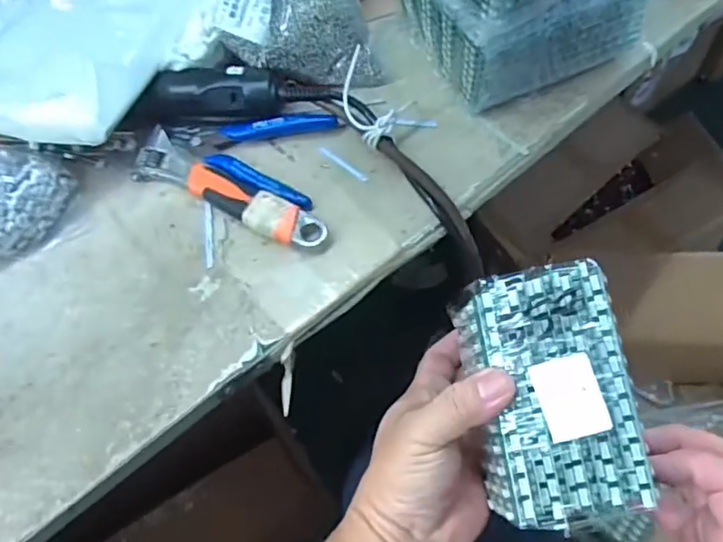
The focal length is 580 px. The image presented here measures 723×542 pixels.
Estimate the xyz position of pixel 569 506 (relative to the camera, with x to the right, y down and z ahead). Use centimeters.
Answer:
(10.6, 12.0, 29.2)

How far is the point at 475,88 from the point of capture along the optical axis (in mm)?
428

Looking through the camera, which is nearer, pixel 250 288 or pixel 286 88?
pixel 250 288

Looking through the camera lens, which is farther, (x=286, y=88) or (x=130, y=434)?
(x=286, y=88)

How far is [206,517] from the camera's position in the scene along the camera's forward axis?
81.4cm

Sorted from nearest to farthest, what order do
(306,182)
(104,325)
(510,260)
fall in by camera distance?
(104,325), (306,182), (510,260)

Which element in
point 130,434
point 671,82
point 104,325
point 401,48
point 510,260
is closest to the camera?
point 130,434

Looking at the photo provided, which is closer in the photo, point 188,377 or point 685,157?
point 188,377

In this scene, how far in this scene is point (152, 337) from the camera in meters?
0.38

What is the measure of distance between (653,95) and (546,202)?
0.53 m

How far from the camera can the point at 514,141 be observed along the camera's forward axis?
437mm

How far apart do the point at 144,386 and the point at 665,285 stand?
0.93 meters

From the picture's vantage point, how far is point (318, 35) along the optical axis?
0.44 m

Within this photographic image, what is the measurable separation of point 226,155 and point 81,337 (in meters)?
0.17

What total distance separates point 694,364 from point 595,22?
0.80 meters

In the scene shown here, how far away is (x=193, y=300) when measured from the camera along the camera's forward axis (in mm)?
393

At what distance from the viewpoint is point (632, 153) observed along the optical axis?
1.04 meters

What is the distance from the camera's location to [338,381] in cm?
108.3

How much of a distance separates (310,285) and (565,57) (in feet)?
0.84

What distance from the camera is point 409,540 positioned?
31.4cm

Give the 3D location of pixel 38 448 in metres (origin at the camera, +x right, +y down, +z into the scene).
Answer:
(-0.197, 0.108, 0.351)

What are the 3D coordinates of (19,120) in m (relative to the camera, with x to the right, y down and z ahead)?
(-0.228, -0.100, 0.384)

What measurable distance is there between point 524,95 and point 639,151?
715 millimetres
